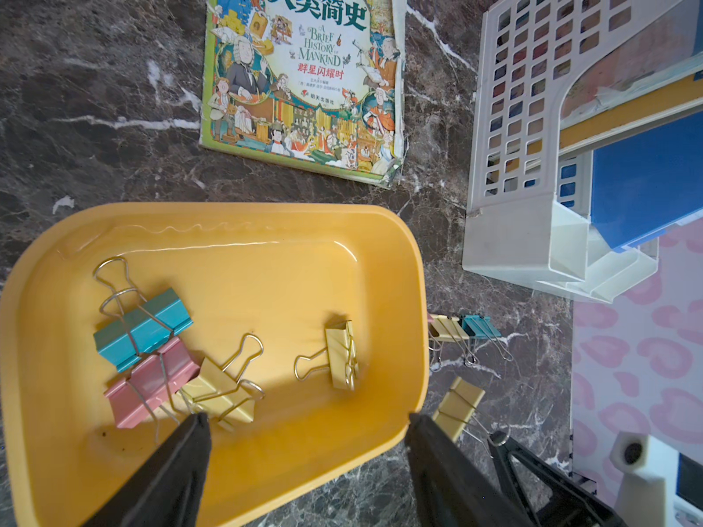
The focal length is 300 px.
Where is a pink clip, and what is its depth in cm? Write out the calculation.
Location: (181, 368)
Endpoints: (136, 366), (164, 402)
Apparent size = √((164 - 136)² + (402 - 366)²) = 46 px
True size ≈ 2.8 cm
Distance = focal length · true size / apparent size = 300 · 2.8 / 46 = 18.3 cm
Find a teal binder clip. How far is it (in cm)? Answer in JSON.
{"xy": [143, 328], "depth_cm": 17.8}
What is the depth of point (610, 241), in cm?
31.0
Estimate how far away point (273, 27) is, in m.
0.240
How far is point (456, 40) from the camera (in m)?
0.359
